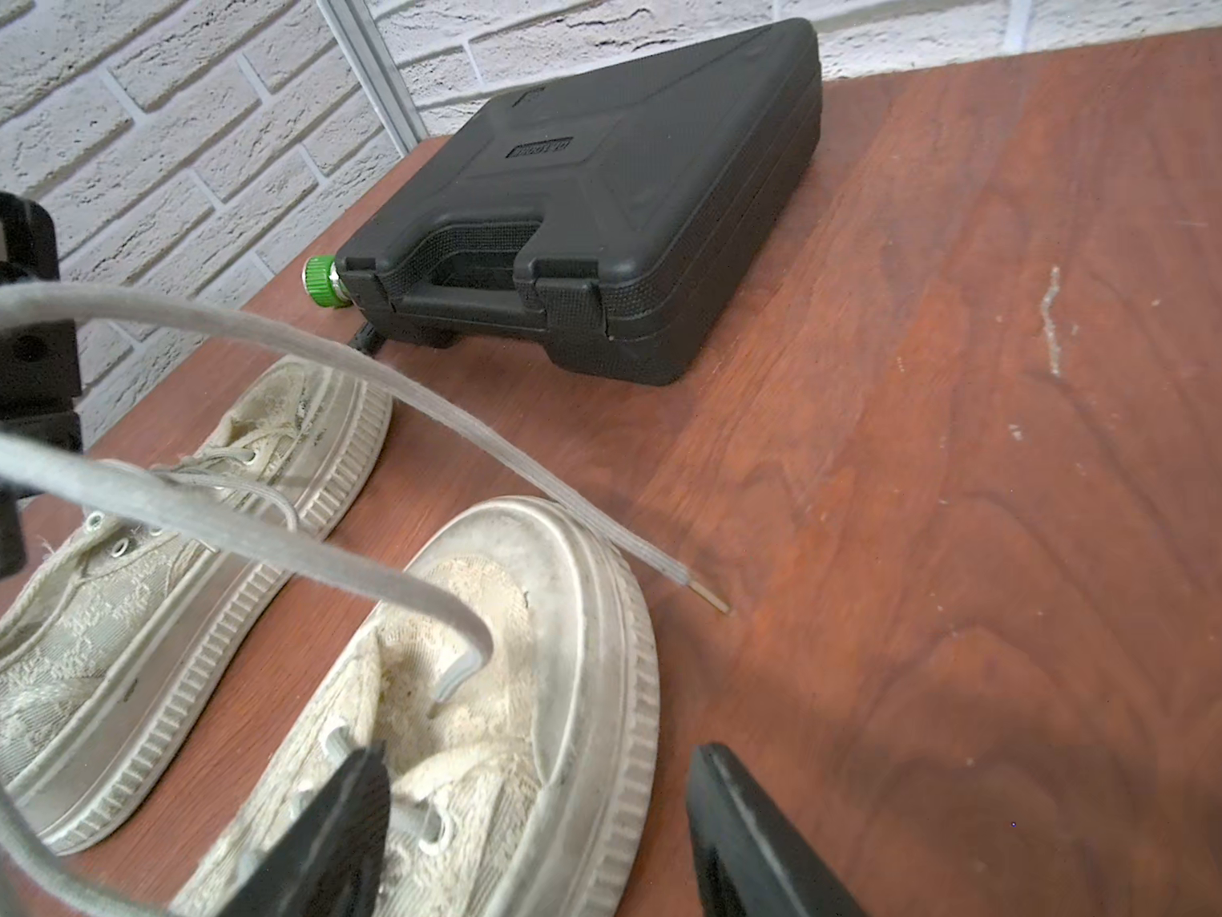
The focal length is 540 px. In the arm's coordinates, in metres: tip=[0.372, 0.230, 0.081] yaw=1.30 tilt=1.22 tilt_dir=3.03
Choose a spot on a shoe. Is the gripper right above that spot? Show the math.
Shoe: pixel (522, 776)
Spot straight below the gripper: (616, 829)
Gap right in the picture ≈ -0.017 m
Gap up in the picture ≈ 0.009 m
Picture right, in the arm's axes = (cos(yaw), sin(yaw)) = (cos(1.30), sin(1.30)) = (0.267, 0.964)
Picture up, in the arm's axes = (-sin(yaw), cos(yaw)) = (-0.964, 0.267)
Move = gap right · picture right + gap up · picture up = -0.017 · (0.267, 0.964) + 0.009 · (-0.964, 0.267) = (-0.013, -0.014) m
Goal = tip + move = (0.372, 0.230) + (-0.013, -0.014) = (0.359, 0.216) m
Length of the move = √((-0.013)² + (-0.014)²) = 0.019 m
Lined up (within 0.02 m)? 0.019 < 0.02, so yes
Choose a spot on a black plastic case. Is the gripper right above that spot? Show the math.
Black plastic case: pixel (575, 232)
Spot straight below the gripper: (616, 829)
Gap right in the picture ≈ 0.010 m, after correcting for the viewing angle (in raw pixels, the point is left of the landing spot)
Gap up in the picture ≈ 0.192 m
Picture right, in the arm's axes = (cos(yaw), sin(yaw)) = (cos(1.30), sin(1.30)) = (0.267, 0.964)
Picture up, in the arm's axes = (-sin(yaw), cos(yaw)) = (-0.964, 0.267)
Move = gap right · picture right + gap up · picture up = 0.010 · (0.267, 0.964) + 0.192 · (-0.964, 0.267) = (-0.182, 0.061) m
Goal = tip + move = (0.372, 0.230) + (-0.182, 0.061) = (0.190, 0.291) m
Length of the move = √((-0.182)² + 0.061²) = 0.192 m
Lined up (within 0.02 m)? 0.192 ≥ 0.02, so no
